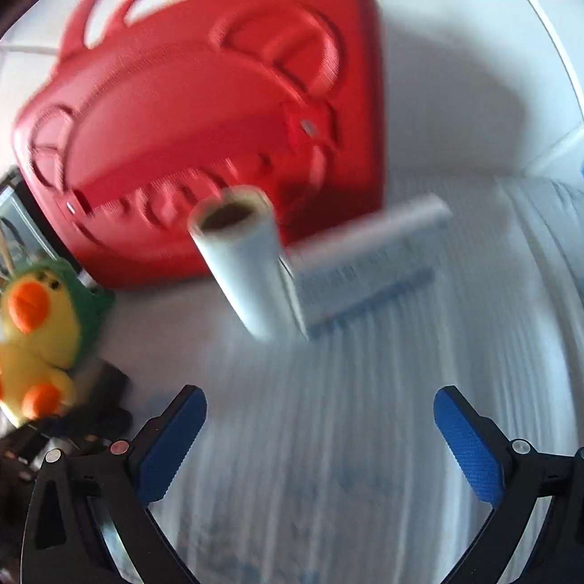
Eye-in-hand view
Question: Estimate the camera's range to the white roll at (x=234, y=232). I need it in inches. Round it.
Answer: Around 5 inches

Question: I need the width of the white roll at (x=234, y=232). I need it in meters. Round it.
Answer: Around 0.04 meters

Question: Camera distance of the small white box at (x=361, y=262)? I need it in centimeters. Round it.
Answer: Around 16 centimeters

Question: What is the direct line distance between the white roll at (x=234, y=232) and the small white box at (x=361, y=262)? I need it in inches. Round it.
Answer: Around 3 inches

